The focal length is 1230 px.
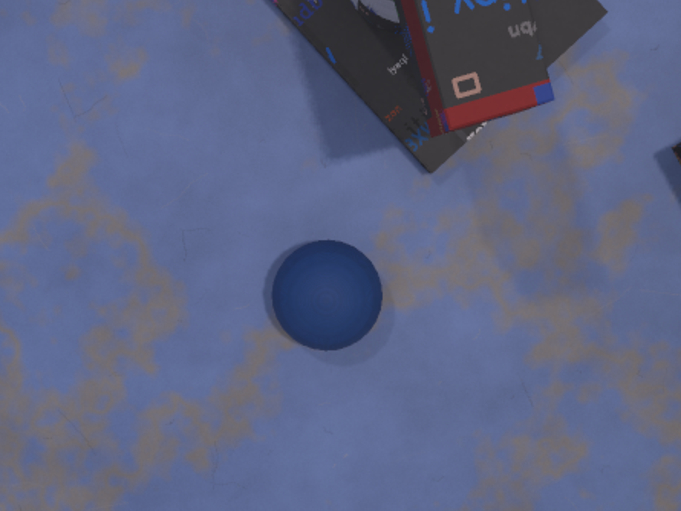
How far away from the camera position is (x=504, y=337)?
2.162 feet

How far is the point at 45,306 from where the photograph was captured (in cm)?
65.9

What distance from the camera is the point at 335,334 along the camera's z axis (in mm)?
609

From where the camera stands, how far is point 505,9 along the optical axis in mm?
415

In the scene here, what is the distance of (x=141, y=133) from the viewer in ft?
2.14

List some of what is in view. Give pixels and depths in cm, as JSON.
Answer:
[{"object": "ball", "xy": [326, 296], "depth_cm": 60.1}]

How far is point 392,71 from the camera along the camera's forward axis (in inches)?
24.74
